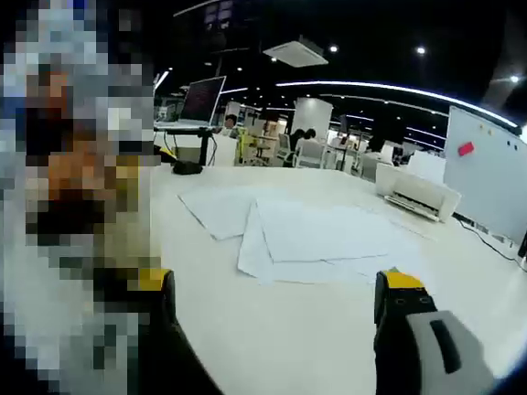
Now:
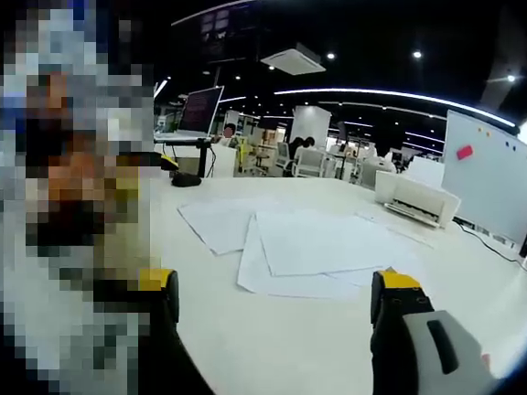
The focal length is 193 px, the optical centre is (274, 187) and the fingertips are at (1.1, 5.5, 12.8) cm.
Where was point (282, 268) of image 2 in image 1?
[282, 254]
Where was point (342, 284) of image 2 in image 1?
[342, 271]
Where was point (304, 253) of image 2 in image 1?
[305, 241]
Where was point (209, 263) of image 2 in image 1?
[210, 249]
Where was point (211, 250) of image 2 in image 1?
[212, 235]
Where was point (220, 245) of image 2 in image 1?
[221, 230]
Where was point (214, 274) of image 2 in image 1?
[214, 259]
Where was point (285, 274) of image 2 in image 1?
[286, 260]
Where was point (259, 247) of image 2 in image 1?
[260, 233]
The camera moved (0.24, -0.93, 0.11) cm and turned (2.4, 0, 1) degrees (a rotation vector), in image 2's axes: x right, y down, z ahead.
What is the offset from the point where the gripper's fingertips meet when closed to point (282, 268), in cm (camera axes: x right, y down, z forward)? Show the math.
In image 1: (282, 254)
Lens distortion: small
Without the rotation = (282, 254) rotated by (-2.4, 0, -1) degrees = (283, 263)
Parallax in y = 263 - 268 = -5 px, too small to triangulate
Depth by eye: about 26.8 cm
Right of the camera: about 1.1 cm
Down from the camera: about 12.1 cm
From the fingertips = (right, down, depth) - fingertips = (1.1, 12.1, 26.8) - (1.1, 5.5, 12.8) = (0.0, 6.6, 14.0) cm
If I closed now, would that point be between the fingertips? no
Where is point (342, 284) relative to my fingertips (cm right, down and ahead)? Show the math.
In image 1: (342, 271)
Lens distortion: too large to triangulate
Depth by eye: about 24.3 cm
Right of the camera: about 9.9 cm
Down from the camera: about 14.3 cm
From the fingertips = (right, down, depth) - fingertips = (9.9, 14.3, 24.3) - (1.1, 5.5, 12.8) = (8.8, 8.8, 11.5) cm
If I closed now, would that point be between the fingertips? no
